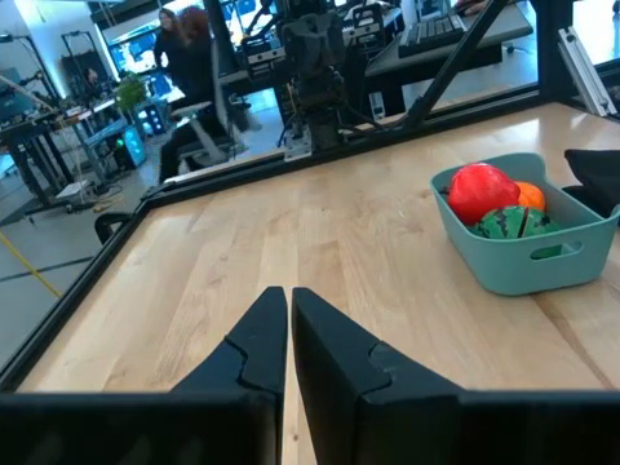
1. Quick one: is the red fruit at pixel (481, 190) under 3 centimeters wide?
No
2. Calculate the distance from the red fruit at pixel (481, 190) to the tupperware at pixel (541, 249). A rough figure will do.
7 centimeters
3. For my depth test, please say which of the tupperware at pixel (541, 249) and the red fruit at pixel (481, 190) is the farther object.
The red fruit
